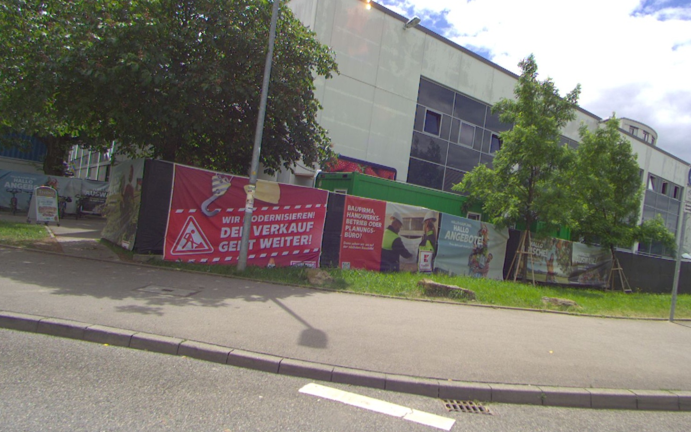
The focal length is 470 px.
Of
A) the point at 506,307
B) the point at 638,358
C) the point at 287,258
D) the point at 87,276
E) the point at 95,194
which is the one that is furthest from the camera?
the point at 95,194

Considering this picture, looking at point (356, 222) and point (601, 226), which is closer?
point (356, 222)

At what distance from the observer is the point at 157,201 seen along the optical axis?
9812mm

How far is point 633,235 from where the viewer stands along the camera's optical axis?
57.0 ft

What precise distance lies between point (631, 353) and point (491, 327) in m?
1.90

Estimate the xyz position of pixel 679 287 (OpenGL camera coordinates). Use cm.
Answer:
(1830, -375, -2428)

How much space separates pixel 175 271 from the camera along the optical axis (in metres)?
8.85

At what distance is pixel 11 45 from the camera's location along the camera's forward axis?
9.45 m

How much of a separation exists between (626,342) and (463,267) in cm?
769

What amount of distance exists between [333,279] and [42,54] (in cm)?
671

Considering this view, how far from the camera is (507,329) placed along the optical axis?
6879 mm

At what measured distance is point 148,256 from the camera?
9.74m

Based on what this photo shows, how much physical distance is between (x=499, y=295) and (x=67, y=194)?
77.1ft

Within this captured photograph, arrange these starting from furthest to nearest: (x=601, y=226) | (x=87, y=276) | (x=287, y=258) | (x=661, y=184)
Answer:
(x=661, y=184)
(x=601, y=226)
(x=287, y=258)
(x=87, y=276)

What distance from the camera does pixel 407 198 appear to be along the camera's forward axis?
14778mm

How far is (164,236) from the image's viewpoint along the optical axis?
9905mm

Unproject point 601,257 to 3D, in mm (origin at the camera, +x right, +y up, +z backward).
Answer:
(11031, -1699, -19337)

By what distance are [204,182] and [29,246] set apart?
3.59 m

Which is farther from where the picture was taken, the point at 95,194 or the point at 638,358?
the point at 95,194

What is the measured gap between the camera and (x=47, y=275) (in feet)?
23.6

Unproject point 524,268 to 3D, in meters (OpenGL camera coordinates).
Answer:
(6.22, -1.75, -15.73)

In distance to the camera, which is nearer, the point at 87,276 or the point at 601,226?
the point at 87,276

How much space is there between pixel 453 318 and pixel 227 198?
560cm
